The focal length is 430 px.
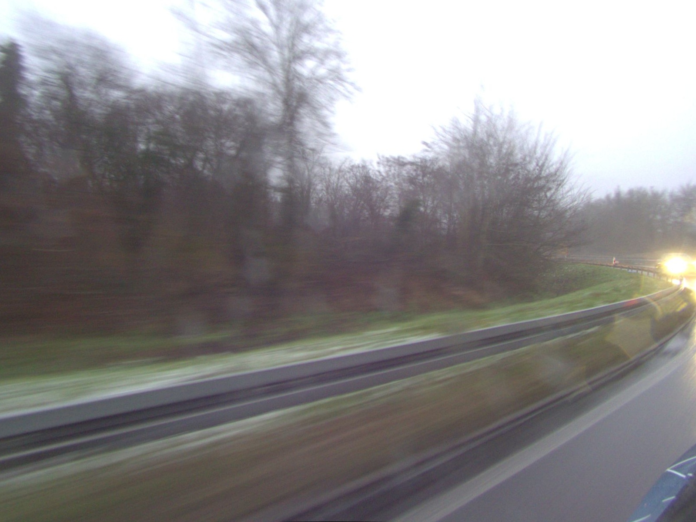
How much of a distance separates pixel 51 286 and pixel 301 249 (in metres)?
6.64

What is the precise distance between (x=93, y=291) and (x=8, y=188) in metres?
2.89

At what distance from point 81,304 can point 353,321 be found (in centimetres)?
698

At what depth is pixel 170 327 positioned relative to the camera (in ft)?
31.9

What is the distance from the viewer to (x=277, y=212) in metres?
15.0

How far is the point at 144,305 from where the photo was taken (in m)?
10.4

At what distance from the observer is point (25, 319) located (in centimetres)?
833

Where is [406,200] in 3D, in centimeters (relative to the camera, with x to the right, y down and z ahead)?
(271, -268, 2005)

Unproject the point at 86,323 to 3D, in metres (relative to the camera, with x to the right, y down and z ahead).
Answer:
(-5.36, 1.24, 8.70)

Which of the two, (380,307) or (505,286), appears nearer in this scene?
(380,307)

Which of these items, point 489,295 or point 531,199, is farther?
point 531,199

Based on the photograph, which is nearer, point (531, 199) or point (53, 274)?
point (53, 274)

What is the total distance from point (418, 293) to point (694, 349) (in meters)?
8.98

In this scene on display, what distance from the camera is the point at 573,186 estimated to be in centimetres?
2916

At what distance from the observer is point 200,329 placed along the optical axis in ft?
33.1

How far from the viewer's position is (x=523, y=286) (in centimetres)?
2505

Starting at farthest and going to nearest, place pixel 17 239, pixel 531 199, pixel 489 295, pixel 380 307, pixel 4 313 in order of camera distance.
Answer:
pixel 531 199
pixel 489 295
pixel 380 307
pixel 17 239
pixel 4 313

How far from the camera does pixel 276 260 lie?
11700 millimetres

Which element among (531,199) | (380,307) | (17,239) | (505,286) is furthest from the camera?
(531,199)

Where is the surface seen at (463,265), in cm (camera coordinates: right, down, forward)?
(544, 19, 2044)

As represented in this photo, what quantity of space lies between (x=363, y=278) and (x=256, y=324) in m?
4.91

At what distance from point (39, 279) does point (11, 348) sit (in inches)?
64.1

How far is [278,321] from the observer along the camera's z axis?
37.7 feet
